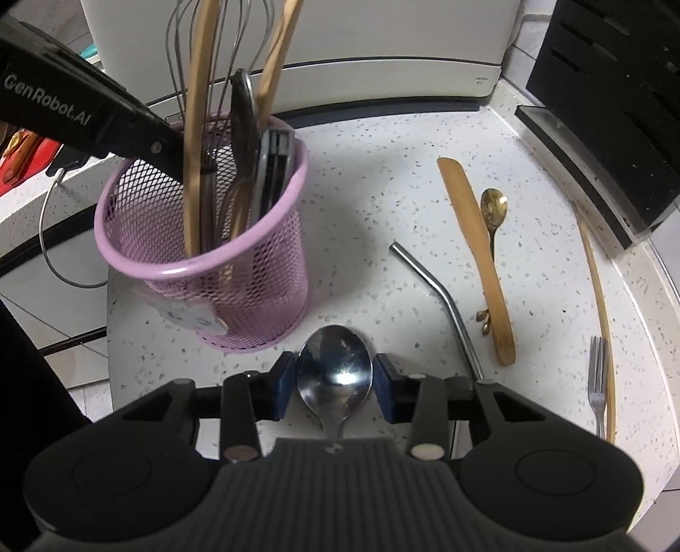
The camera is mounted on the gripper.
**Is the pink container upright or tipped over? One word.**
Upright

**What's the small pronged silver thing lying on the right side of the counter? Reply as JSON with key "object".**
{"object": "fork"}

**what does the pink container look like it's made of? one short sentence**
It looks like metal mesh with a pink finish.

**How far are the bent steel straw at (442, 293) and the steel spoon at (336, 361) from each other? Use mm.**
84

